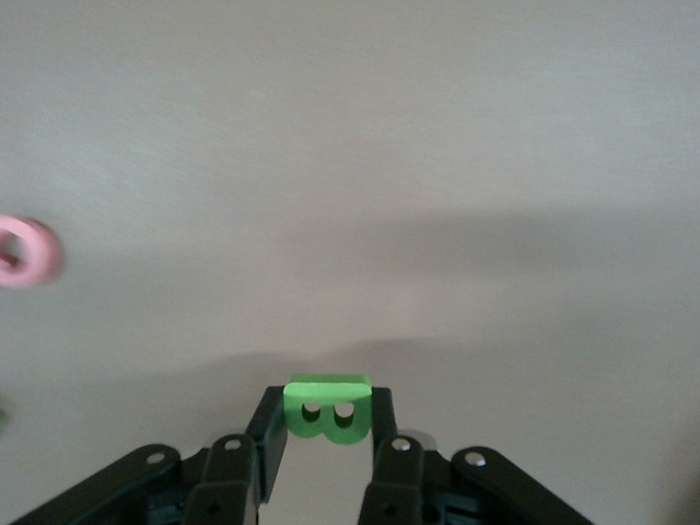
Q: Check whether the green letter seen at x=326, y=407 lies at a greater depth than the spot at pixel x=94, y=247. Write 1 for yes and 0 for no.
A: 0
